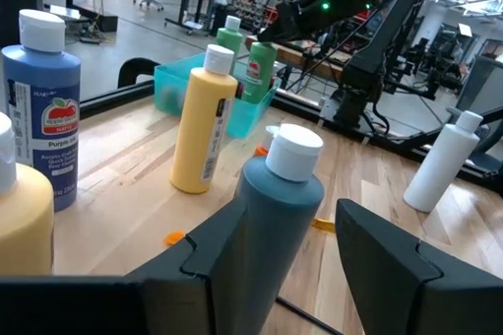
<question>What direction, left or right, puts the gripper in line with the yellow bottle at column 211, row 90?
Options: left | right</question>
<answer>left</answer>
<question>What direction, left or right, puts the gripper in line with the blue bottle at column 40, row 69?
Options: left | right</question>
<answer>left</answer>
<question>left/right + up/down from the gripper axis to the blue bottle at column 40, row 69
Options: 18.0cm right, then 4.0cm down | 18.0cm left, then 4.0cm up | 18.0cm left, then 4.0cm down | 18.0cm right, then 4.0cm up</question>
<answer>18.0cm left, then 4.0cm up</answer>
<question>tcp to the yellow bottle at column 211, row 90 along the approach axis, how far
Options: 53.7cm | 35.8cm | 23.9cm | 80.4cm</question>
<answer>23.9cm</answer>
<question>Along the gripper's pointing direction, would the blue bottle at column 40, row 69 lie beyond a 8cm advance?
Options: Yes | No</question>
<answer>Yes</answer>
